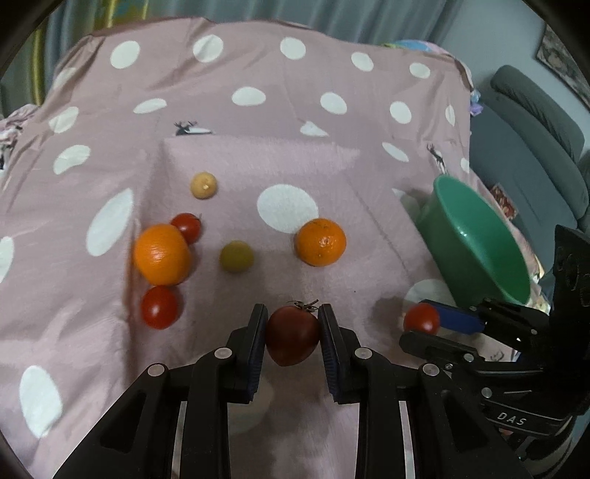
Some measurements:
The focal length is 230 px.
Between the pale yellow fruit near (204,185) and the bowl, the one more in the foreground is the pale yellow fruit.
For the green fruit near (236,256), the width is 28 mm.
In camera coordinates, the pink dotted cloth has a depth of 387 mm.
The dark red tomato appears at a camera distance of 102 mm.
